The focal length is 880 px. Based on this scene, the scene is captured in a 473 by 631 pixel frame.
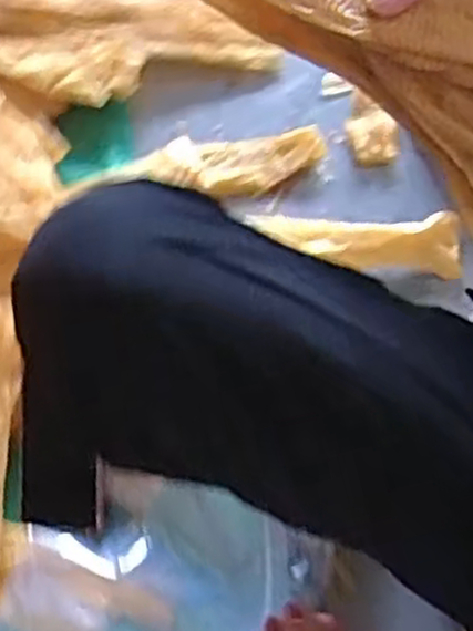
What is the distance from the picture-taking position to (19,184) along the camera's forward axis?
0.81 metres

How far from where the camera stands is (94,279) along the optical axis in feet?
1.30

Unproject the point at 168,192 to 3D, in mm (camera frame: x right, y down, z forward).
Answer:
(-34, -63, 447)

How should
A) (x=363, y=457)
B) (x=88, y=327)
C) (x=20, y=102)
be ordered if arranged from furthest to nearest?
(x=20, y=102), (x=363, y=457), (x=88, y=327)

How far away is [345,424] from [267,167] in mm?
499

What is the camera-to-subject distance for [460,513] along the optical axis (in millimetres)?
464

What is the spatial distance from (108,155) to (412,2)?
19.53 inches

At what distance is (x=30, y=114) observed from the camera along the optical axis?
861 millimetres

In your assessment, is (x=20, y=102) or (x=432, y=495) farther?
(x=20, y=102)

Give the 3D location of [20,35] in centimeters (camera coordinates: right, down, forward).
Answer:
(-22.2, -28.7, 89.4)

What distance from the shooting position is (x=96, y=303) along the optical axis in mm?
401

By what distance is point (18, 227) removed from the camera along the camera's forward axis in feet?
2.63

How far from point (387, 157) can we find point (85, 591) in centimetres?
50.3

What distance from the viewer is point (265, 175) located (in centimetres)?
89.6

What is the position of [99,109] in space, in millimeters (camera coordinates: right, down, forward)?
(-140, -210, 888)

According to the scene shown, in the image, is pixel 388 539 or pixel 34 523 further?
pixel 34 523

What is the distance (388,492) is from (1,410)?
1.374ft

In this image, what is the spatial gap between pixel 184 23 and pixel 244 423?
2.042 feet

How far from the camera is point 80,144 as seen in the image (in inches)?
34.74

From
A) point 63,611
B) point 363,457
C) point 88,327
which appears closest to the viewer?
point 88,327

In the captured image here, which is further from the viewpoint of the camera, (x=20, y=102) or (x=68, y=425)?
(x=20, y=102)

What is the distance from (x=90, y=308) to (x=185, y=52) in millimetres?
591

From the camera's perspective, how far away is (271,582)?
0.72 meters
